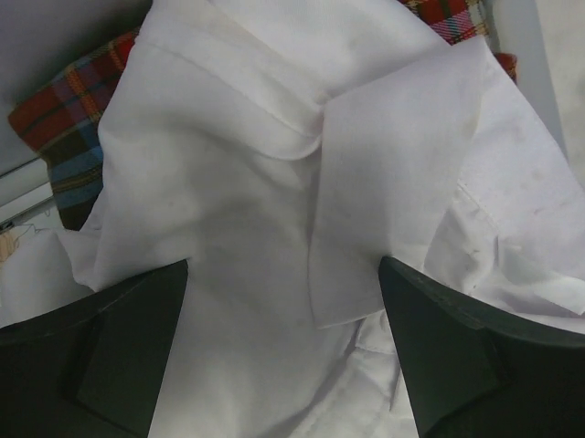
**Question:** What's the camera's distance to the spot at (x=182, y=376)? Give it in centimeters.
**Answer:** 14.2

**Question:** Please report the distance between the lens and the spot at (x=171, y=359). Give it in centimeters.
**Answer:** 14.0

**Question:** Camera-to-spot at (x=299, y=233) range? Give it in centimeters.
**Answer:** 13.6

